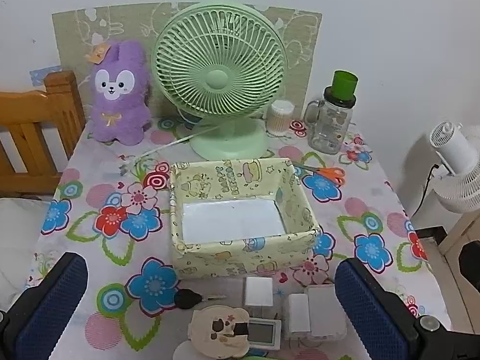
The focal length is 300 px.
Cropping steadily from the right border, which object starts losing pixels first: the purple plush rabbit or the green cap @ (344, 80)? The green cap.
If objects are stored in an array ordered by image column, with index 0 at the left, which gets index 0: the green table fan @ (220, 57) or the purple plush rabbit? The purple plush rabbit.
If the screen darkens row by row starting at the bottom, which of the green table fan or the purple plush rabbit goes dark first? The purple plush rabbit.
If the green cap @ (344, 80) and the green table fan were packed into a tray keeping their left-to-right order from the photo, which end would the green cap @ (344, 80) go in, right or left? Right.
Suppose the gripper picks items starting from the bottom of the frame and working up. Which of the purple plush rabbit or the green table fan does it pick second? The green table fan.
